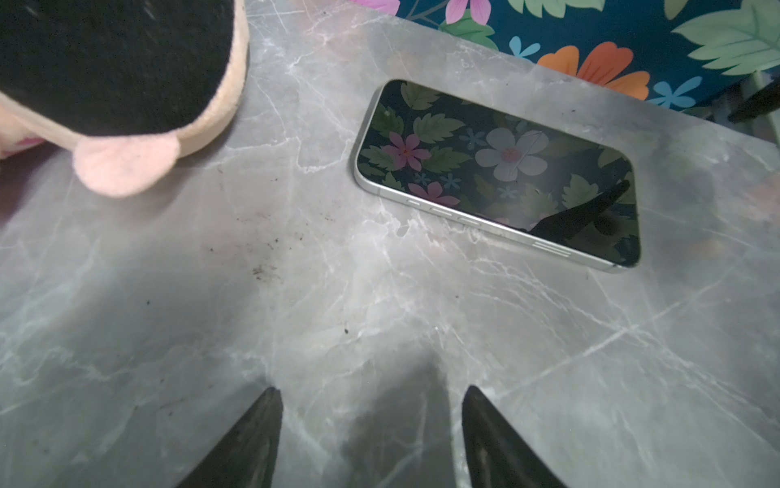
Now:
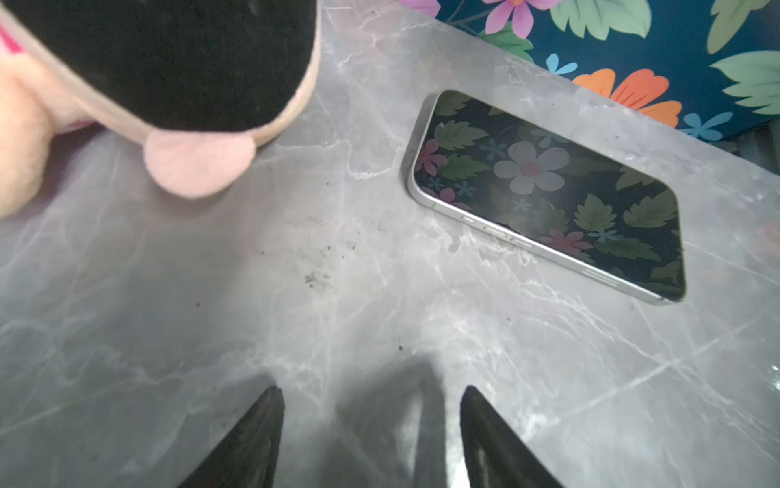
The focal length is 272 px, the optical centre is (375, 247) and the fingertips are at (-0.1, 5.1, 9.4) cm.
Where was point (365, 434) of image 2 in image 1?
[309, 416]
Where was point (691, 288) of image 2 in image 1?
[647, 253]
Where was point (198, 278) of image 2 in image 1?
[148, 278]
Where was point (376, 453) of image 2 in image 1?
[320, 433]
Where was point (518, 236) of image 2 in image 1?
[465, 215]
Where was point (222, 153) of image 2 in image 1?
[146, 153]
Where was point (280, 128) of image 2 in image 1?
[205, 126]
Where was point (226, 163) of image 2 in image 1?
[150, 163]
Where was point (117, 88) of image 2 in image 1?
[35, 100]
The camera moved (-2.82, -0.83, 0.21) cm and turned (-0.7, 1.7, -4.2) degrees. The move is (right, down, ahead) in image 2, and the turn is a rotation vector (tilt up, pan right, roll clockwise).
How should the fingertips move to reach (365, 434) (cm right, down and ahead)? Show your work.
Same point in image 1: (309, 416)
Lens distortion: small
With the camera's turn undone = (309, 416) rotated by (0.7, -1.7, 4.2) degrees = (289, 407)
Disparity in x = 289 - 365 = -76 px
Pixels from centre = 289 - 375 = -86 px
Depth = (focal length · move right - pixels from centre · move ahead) / disparity = (272 · (-2.82) - (-86) · 0.21) / (-76) = (-767.04 - (-18.06)) / (-76) = -748.98 / (-76) = 9.9 cm
Right of the camera ≈ -0.3 cm
Down from the camera ≈ 6.3 cm
From the fingertips = (right, down, depth) - fingertips = (-0.3, 6.3, 9.9) - (-0.1, 5.1, 9.4) = (-0.2, 1.2, 0.5) cm
Between the fingers? maybe
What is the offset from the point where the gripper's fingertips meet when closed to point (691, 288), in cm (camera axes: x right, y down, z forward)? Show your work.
Same point in image 1: (647, 253)
Lens distortion: small
With the camera's turn undone = (647, 253) rotated by (0.7, -1.7, 4.2) degrees = (630, 269)
Disparity in x = 630 - 691 = -61 px
Pixels from centre = 630 - 375 = 255 px
Depth = (focal length · move right - pixels from centre · move ahead) / disparity = (272 · (-2.82) - 255 · 0.21) / (-61) = (-767.04 - 53.55) / (-61) = -820.59 / (-61) = 13.5 cm
Right of the camera ≈ 15.8 cm
Down from the camera ≈ 1.9 cm
From the fingertips = (right, down, depth) - fingertips = (15.8, 1.9, 13.5) - (-0.1, 5.1, 9.4) = (15.9, -3.2, 4.1) cm
Between the fingers? no
